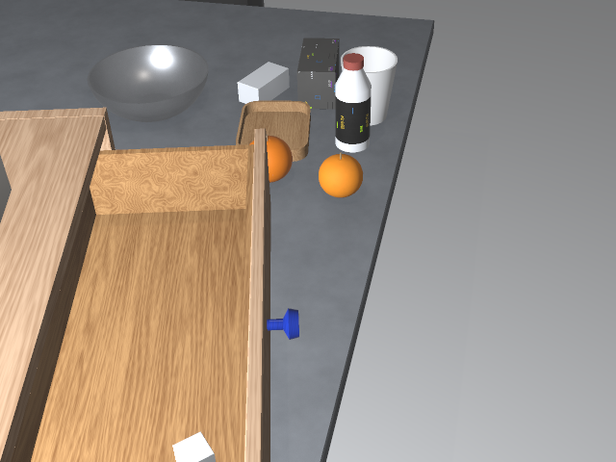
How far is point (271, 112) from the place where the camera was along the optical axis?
134.6 centimetres

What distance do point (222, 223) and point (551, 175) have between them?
1597 millimetres

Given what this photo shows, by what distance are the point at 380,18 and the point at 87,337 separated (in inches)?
41.20

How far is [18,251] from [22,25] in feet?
3.532

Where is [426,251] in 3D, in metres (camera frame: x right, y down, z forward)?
(0.302, 0.052, 2.055)

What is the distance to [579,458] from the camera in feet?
5.182

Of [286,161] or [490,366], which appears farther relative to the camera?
[490,366]

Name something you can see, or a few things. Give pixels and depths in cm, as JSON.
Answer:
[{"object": "bottle", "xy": [352, 106], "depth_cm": 120.2}, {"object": "box", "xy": [264, 84], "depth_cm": 134.7}]

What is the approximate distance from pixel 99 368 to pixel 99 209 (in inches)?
9.14

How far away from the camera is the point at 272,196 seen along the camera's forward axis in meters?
1.174

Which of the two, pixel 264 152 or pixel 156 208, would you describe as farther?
pixel 156 208

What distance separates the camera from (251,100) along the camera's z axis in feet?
4.460

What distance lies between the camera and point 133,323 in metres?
0.791

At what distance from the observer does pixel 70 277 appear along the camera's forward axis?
81.1cm

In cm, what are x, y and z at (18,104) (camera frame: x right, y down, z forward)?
(-49.6, -21.7, 139.1)

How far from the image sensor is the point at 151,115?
1.282 metres

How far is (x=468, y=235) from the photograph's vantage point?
6.891 ft
